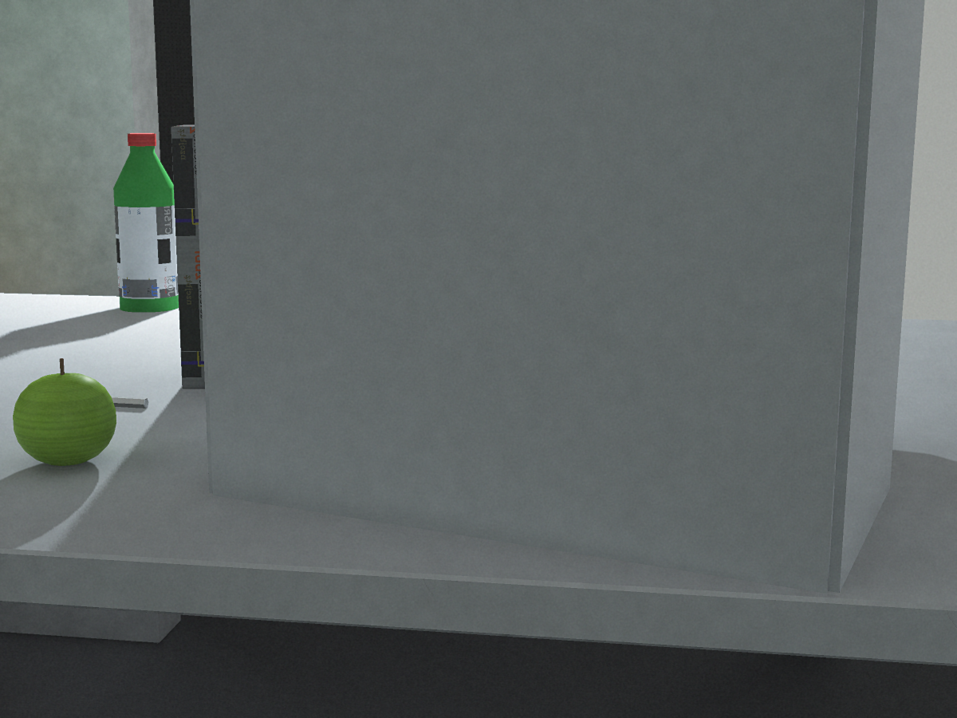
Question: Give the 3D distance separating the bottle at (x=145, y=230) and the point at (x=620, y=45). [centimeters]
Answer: Roughly 88.3cm.

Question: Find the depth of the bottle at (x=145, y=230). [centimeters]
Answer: 136.7cm, roughly.

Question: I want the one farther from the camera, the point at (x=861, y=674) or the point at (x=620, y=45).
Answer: The farther one is the point at (x=861, y=674).

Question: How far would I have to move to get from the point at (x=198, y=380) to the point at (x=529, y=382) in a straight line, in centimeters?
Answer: I get 44.8cm.

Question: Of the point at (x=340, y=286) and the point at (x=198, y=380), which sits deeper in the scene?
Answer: The point at (x=198, y=380) lies farther out.

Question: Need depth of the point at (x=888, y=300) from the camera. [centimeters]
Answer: Estimated at 67.3cm.

